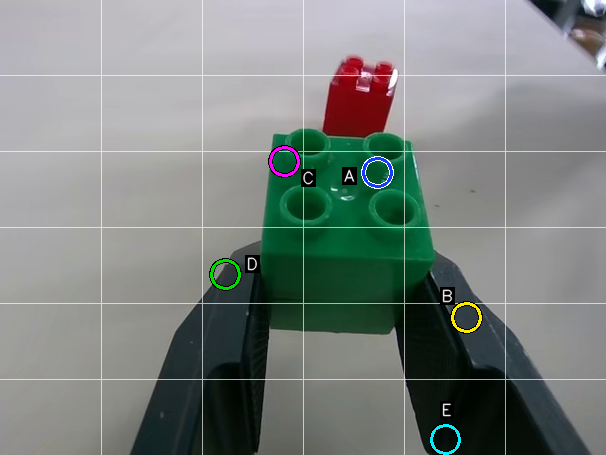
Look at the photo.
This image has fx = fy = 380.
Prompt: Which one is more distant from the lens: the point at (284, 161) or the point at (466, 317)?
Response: The point at (284, 161).

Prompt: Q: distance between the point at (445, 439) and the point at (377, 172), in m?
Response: 0.053 metres.

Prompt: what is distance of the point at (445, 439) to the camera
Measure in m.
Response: 0.067 metres.

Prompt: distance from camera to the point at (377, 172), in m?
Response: 0.081 metres.

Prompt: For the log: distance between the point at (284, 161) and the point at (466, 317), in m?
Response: 0.049 metres.

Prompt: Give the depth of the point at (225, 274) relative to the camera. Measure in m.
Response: 0.076 metres.

